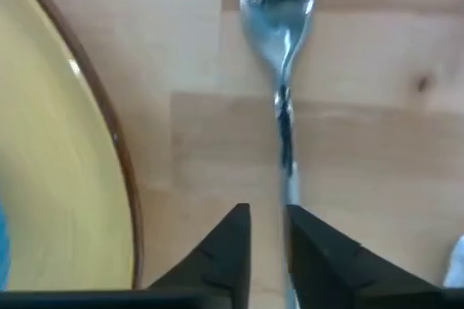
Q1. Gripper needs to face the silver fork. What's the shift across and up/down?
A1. I'd say 0.1 centimetres right and 6.5 centimetres up.

